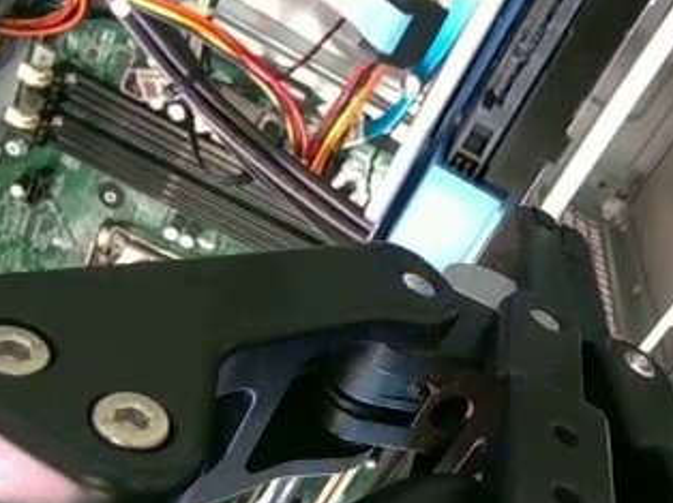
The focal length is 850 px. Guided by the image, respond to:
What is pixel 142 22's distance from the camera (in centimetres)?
28.5

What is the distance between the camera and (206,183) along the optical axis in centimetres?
38.0

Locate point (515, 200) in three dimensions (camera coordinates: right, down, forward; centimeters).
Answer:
(4.5, -1.3, 21.3)

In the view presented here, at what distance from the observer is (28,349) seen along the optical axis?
0.080 meters

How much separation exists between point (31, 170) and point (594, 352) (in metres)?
0.329

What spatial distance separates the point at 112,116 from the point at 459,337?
0.287 metres

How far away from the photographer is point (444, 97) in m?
0.213

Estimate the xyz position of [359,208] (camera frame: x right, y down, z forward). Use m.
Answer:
(0.008, -0.015, 0.298)

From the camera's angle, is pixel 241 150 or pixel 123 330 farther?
pixel 241 150

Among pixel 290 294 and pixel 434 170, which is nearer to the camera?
pixel 290 294

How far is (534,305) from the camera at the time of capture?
0.123 metres

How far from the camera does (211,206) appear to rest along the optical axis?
1.267 ft

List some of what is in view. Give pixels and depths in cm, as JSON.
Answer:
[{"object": "disk", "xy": [530, 67], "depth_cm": 20.0}]

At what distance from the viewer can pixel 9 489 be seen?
0.240 ft

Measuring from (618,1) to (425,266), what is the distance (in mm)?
103

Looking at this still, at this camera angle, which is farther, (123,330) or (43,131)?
(43,131)

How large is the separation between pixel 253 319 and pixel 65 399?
25 mm

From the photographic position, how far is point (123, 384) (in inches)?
3.15
